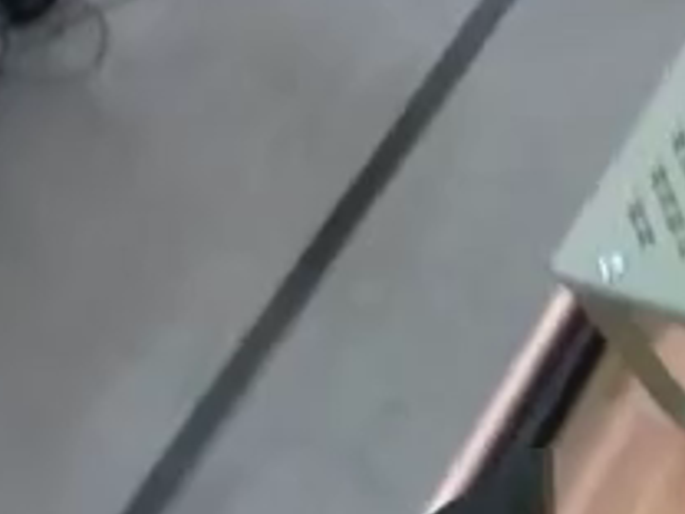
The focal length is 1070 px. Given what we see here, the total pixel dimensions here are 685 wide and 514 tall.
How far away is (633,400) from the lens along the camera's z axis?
486 millimetres

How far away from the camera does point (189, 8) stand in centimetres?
257.8

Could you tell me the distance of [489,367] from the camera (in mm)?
1573

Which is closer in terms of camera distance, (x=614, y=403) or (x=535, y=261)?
(x=614, y=403)

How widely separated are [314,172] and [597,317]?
65.76 inches

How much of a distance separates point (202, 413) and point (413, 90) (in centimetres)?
69.0

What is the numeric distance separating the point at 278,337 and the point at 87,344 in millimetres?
431

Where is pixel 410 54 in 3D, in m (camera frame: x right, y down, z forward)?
(0.137, -0.385, 2.089)

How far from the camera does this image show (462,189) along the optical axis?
5.949 ft

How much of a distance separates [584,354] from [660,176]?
16.2 centimetres

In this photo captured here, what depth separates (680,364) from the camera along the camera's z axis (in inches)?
18.98

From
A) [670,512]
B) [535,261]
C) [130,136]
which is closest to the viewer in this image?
[670,512]

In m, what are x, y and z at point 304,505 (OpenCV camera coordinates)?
(-0.049, 0.366, 1.617)

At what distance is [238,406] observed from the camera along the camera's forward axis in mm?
1809

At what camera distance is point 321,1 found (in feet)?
7.659

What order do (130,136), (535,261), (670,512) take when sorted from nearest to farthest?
(670,512) → (535,261) → (130,136)

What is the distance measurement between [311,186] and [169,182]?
1.158 feet

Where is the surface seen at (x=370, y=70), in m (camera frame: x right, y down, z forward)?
(0.064, -0.356, 2.123)

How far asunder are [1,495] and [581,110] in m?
1.181

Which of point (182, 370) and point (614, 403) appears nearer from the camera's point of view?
point (614, 403)

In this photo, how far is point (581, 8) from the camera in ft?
6.268

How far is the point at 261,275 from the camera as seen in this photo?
1.962 metres
